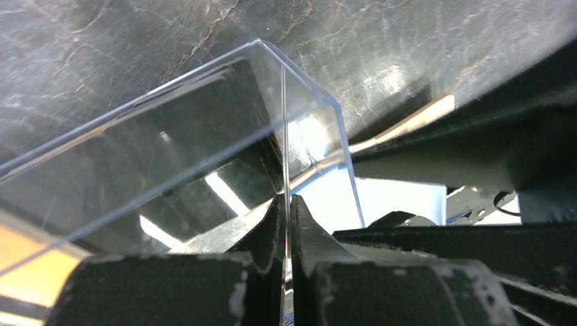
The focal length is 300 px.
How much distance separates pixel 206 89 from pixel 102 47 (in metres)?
0.042

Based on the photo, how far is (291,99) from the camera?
15.9 cm

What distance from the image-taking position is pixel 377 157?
0.123m

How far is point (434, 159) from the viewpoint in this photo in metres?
0.114

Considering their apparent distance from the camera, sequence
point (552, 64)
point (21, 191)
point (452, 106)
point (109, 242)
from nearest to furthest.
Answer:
1. point (552, 64)
2. point (21, 191)
3. point (109, 242)
4. point (452, 106)

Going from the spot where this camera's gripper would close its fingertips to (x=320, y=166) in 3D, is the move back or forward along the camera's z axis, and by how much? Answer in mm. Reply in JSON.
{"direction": "forward", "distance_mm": 43}

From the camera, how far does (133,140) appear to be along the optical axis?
0.447 feet

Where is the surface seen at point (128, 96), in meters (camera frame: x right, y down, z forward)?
(-0.070, -0.029, 0.125)

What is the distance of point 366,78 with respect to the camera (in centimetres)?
17.0

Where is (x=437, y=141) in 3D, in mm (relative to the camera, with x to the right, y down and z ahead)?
(52, -8, 107)

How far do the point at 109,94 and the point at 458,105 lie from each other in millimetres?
225

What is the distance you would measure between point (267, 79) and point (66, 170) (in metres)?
0.102

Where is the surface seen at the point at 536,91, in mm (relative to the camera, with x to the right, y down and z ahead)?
(71, -21, 85)

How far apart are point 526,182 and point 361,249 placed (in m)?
0.074

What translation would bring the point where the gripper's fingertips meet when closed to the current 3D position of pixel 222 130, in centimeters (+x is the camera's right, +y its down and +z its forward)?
(-3.4, -3.6, 0.1)

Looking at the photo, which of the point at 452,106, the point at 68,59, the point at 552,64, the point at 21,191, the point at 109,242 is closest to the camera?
the point at 552,64

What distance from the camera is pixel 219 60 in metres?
0.130

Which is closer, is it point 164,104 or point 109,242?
point 164,104

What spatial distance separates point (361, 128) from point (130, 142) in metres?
0.135

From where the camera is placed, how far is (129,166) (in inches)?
5.63

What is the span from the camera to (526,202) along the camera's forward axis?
12.0 centimetres

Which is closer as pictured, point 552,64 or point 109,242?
point 552,64

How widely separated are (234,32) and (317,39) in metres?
0.041

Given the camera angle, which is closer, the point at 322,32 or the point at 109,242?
the point at 322,32

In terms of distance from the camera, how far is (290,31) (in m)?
0.135

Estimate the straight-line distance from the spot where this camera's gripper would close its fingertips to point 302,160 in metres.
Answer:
0.043

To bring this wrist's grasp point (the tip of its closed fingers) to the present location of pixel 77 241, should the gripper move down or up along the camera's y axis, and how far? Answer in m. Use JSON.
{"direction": "down", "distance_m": 0.022}
